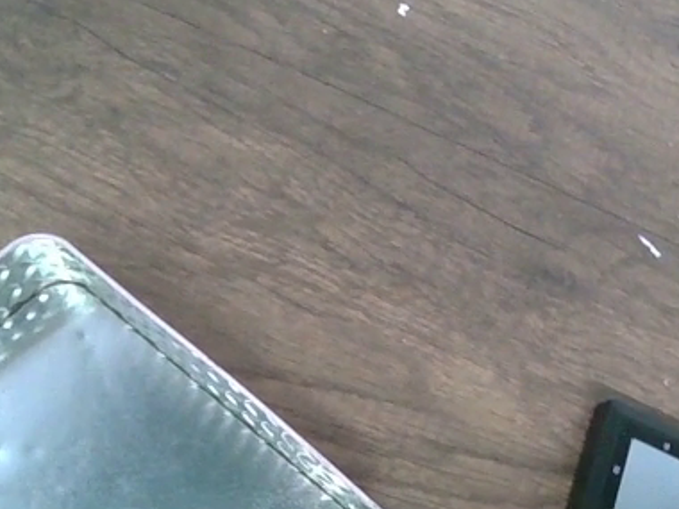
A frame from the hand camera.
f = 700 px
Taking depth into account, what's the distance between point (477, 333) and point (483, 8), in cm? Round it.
about 20 centimeters
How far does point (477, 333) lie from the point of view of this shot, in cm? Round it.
about 32 centimeters
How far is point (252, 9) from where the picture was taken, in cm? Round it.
about 37 centimeters
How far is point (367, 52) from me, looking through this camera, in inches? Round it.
about 15 inches
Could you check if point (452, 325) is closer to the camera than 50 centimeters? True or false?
true
